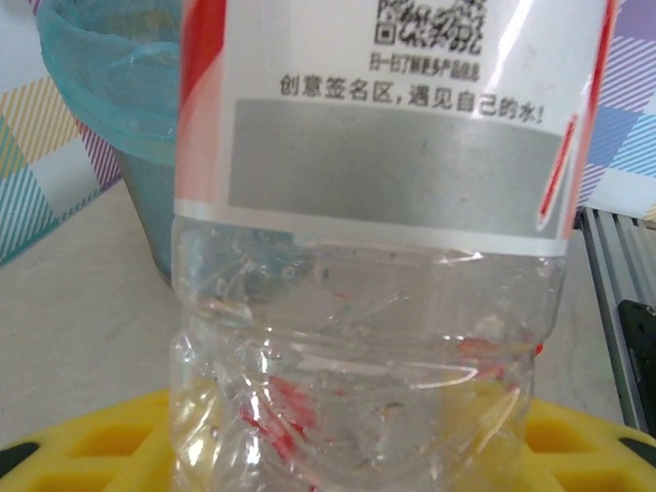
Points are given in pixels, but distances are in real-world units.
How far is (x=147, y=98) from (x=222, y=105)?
234 mm

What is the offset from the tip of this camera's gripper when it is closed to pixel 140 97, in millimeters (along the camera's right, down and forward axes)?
(-120, -134, 171)

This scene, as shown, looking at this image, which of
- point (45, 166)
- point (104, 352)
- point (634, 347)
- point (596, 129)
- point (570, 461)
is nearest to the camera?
point (570, 461)

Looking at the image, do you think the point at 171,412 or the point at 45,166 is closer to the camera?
the point at 171,412

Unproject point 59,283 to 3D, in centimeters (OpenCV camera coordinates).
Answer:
(-30.9, 4.3, 47.1)

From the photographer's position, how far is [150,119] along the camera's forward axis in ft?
0.893

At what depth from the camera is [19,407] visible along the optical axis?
1.191 ft

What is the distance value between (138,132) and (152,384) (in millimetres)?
242

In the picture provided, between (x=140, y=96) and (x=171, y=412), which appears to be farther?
(x=140, y=96)

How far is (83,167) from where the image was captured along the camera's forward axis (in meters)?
0.590

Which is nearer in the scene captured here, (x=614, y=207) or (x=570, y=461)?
(x=570, y=461)

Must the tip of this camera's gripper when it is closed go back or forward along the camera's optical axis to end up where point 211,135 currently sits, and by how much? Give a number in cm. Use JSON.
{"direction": "back", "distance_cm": 2.6}

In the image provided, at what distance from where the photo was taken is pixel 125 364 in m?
0.402

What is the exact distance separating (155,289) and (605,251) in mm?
623

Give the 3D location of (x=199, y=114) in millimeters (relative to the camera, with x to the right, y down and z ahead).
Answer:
(-20, -22, 67)

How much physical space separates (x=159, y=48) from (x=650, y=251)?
69.2 centimetres

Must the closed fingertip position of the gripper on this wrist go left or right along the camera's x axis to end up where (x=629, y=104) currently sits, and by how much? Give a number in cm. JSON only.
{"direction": "right", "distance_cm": 43.0}

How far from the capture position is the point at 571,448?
0.066m

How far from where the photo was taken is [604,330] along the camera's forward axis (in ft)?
1.585

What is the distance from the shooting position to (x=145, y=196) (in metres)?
0.383

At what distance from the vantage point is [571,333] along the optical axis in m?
0.469

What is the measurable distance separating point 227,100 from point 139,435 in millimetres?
58

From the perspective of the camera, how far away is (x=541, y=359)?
440 mm

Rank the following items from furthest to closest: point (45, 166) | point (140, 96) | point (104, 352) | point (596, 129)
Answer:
1. point (596, 129)
2. point (45, 166)
3. point (104, 352)
4. point (140, 96)

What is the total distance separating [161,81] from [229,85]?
0.227 metres

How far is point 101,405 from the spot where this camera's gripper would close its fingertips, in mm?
362

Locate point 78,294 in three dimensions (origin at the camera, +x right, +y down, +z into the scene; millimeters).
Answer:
(-281, 55, 461)
